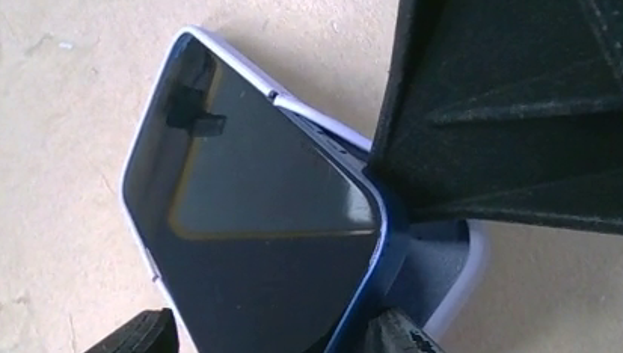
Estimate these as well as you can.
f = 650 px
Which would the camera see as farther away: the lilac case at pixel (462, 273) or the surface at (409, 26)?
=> The lilac case at pixel (462, 273)
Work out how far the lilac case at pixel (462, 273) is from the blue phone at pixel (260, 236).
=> Around 5.3 centimetres
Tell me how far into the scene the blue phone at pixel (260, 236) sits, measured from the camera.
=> Around 16.8 centimetres
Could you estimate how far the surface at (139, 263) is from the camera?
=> Around 26.1 centimetres
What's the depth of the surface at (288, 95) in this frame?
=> Around 17.7 centimetres
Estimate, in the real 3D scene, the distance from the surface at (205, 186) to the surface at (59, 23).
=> Around 14.7 centimetres
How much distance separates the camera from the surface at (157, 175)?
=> Around 22.1 centimetres
